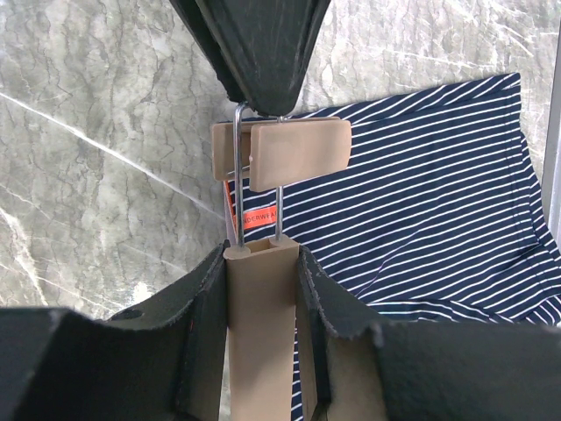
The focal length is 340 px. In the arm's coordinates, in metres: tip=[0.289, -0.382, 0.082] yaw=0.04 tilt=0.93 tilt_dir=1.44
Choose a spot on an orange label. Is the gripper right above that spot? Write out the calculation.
Orange label: pixel (256, 218)
Where the gripper would land: (265, 253)
Error right in the picture ≈ 0.005 m, after correcting for the viewing angle (in raw pixels, the point is left of the landing spot)
Error up in the picture ≈ 0.016 m
Picture right, in the arm's axes = (cos(yaw), sin(yaw)) = (cos(0.04), sin(0.04)) = (0.999, 0.040)
Picture up, in the arm's axes = (-sin(yaw), cos(yaw)) = (-0.040, 0.999)
Move = error right × picture right + error up × picture up = 0.005 × (0.999, 0.040) + 0.016 × (-0.040, 0.999) = (0.004, 0.016) m
Goal = tip + move = (0.289, -0.382) + (0.004, 0.016) = (0.293, -0.366) m
Length of the move = √(0.004² + 0.016²) = 0.016 m
Lined up (within 0.02 m)? 0.016 < 0.02, so yes
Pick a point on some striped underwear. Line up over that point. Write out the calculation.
Striped underwear: pixel (429, 228)
Where the gripper would land: (265, 253)
Error right in the picture ≈ 0.130 m
Error up in the picture ≈ 0.011 m
Picture right, in the arm's axes = (cos(yaw), sin(yaw)) = (cos(0.04), sin(0.04)) = (0.999, 0.040)
Picture up, in the arm's axes = (-sin(yaw), cos(yaw)) = (-0.040, 0.999)
Move = error right × picture right + error up × picture up = 0.130 × (0.999, 0.040) + 0.011 × (-0.040, 0.999) = (0.129, 0.016) m
Goal = tip + move = (0.289, -0.382) + (0.129, 0.016) = (0.418, -0.366) m
Length of the move = √(0.129² + 0.016²) = 0.130 m
Lined up before moving (within 0.02 m)? 0.130 ≥ 0.02, so no
